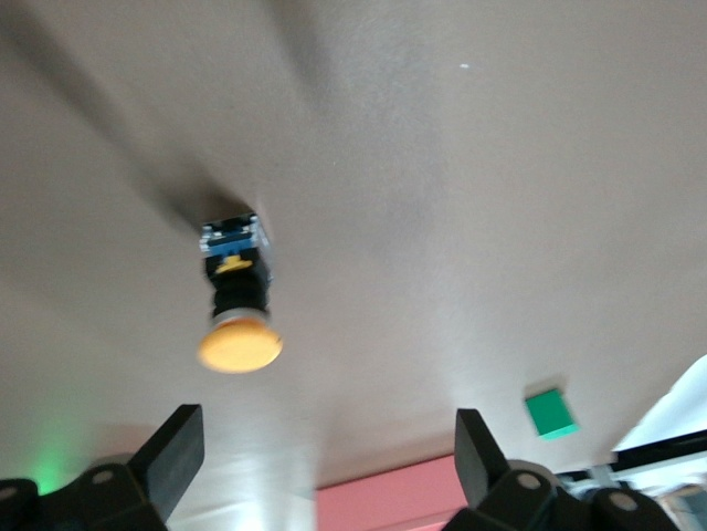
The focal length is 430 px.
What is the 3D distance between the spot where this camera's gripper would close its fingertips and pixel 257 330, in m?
0.071

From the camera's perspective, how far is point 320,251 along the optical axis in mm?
276

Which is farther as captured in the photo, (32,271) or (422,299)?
(422,299)

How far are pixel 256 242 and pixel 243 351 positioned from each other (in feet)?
0.193

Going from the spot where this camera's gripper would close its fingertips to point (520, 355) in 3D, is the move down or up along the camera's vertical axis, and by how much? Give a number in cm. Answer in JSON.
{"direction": "down", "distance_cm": 3.2}

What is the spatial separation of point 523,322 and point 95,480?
379 mm

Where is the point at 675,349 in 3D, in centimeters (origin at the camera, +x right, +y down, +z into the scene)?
(41.5, 10.2, 55.2)

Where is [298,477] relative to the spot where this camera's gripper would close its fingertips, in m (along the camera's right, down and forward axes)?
(-0.086, 0.279, 0.538)

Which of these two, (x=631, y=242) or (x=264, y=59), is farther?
(x=631, y=242)

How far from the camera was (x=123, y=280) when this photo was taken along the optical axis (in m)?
0.264

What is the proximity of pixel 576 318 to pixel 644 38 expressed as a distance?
28.5 centimetres

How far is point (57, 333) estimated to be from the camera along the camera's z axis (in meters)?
0.294

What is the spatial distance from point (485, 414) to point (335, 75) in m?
0.559

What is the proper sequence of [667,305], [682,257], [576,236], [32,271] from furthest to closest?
[667,305]
[682,257]
[576,236]
[32,271]

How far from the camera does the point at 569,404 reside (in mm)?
665

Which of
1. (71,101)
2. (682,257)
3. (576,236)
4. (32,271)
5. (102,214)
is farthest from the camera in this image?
(682,257)

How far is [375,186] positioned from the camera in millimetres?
241

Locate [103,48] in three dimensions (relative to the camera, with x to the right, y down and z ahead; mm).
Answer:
(-97, -85, 162)

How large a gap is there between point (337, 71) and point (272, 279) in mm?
148

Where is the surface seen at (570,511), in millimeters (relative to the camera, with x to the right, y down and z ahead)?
(51, 57, 101)

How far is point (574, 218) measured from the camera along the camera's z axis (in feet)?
0.976

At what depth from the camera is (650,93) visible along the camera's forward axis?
0.225 metres

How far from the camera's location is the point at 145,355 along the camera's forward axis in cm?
33.5

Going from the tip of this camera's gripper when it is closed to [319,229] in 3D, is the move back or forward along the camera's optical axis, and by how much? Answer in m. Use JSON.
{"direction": "forward", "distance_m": 0.096}

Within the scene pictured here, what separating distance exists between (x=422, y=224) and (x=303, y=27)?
14.0 cm

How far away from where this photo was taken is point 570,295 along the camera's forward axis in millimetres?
386

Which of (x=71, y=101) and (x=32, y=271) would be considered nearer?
(x=71, y=101)
